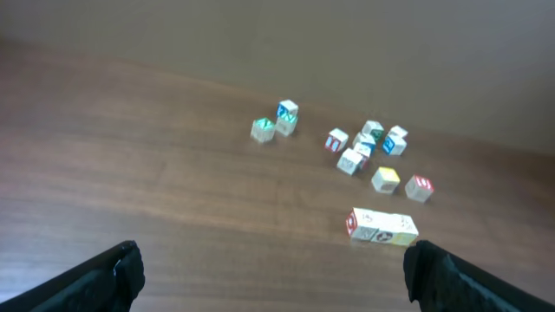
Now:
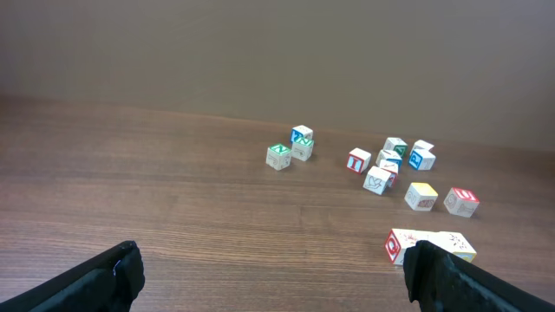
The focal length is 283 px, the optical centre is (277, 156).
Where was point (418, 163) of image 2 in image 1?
[390, 148]
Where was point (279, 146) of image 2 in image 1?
[264, 120]
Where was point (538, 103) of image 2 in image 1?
[508, 103]
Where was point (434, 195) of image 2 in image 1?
[397, 181]
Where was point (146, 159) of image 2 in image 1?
[137, 122]
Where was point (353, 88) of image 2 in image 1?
[342, 69]
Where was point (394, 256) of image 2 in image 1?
[351, 231]
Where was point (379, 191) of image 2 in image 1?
[350, 172]
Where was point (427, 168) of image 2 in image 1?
[397, 153]
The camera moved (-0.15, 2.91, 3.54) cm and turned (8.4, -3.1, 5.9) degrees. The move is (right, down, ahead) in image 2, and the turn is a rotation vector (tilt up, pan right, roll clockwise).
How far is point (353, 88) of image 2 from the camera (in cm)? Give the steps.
Same point in image 1: (342, 69)
Lens distortion: small
Without the rotation = (342, 69) rotated by (-8.4, 3.1, -5.9) degrees = (349, 105)
Parallax in y = 105 − 88 = 17 px
Pixels from centre = 105 − 156 = -51 px
Depth = (focal length × move down − pixels from centre × move ahead) / parallax = (283 × 2.91 − (-51) × 3.54) / 17 = (823.53 − (-180.54)) / 17 = 1004.07 / 17 = 59.1 cm
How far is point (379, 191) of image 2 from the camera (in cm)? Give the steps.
Same point in image 1: (350, 172)
Lens distortion: small
Without the rotation = (350, 172) rotated by (-8.4, 3.1, -5.9) degrees = (372, 206)
Parallax in y = 206 − 191 = 15 px
Pixels from centre = 206 − 156 = 50 px
Depth = (focal length × move down − pixels from centre × move ahead) / parallax = (283 × 2.91 − 50 × 3.54) / 15 = (823.53 − 177) / 15 = 646.53 / 15 = 43.1 cm
